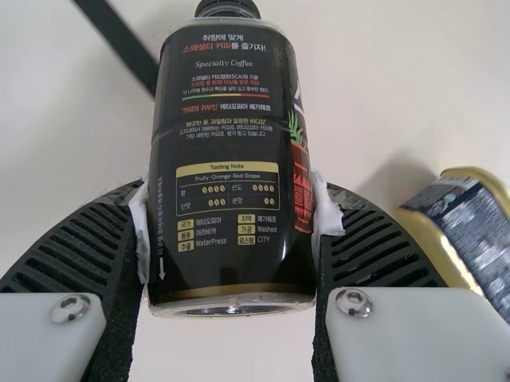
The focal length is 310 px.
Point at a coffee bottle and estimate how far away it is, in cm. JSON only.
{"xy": [227, 152], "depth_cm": 9.6}
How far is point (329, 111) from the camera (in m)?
0.226
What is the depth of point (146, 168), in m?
0.211
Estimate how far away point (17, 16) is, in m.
0.202
